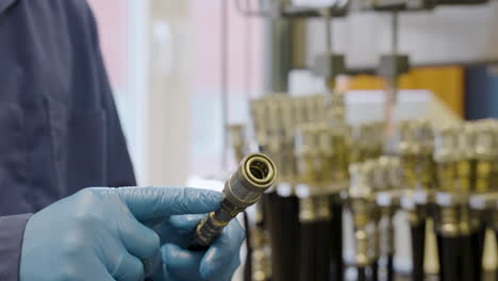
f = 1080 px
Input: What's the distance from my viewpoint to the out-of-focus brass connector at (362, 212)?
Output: 46.1 in
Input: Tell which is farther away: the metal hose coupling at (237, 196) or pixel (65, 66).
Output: pixel (65, 66)
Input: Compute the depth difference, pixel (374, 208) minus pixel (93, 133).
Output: 7.5 in
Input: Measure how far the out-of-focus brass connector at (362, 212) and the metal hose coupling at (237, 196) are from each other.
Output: 17.9 in
